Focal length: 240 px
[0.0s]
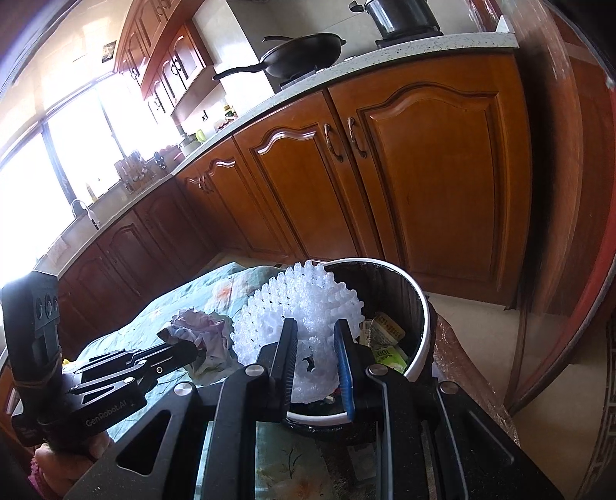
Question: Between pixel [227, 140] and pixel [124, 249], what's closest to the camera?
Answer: Pixel [227, 140] is the nearer one.

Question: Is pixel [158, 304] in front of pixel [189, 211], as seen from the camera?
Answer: yes

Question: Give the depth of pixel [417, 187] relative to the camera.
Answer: It's 53.7cm away.

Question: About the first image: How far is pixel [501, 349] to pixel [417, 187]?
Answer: About 54.2cm, straight-line.

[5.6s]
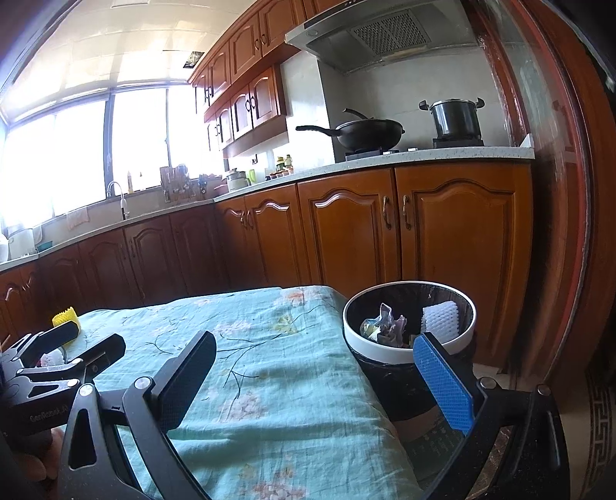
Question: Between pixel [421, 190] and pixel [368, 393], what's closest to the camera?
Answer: It looks like pixel [368, 393] is nearer.

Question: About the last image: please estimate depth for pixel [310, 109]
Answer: Approximately 116.5cm.

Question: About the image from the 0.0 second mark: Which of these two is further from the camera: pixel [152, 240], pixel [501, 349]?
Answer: pixel [152, 240]

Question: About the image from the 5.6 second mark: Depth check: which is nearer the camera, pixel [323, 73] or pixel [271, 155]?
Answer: Pixel [323, 73] is nearer.

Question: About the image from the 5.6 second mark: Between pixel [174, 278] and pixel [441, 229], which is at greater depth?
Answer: I think pixel [174, 278].

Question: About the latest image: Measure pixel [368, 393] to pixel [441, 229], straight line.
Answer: It comes to 61.1cm.

